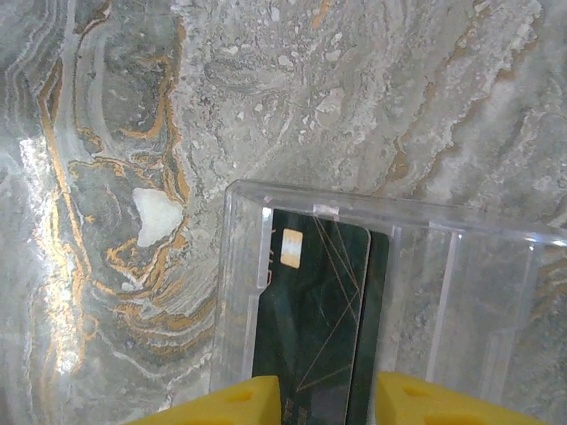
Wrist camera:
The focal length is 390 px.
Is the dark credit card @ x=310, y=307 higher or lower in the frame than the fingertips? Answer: higher
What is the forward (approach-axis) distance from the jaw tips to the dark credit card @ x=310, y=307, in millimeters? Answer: 26
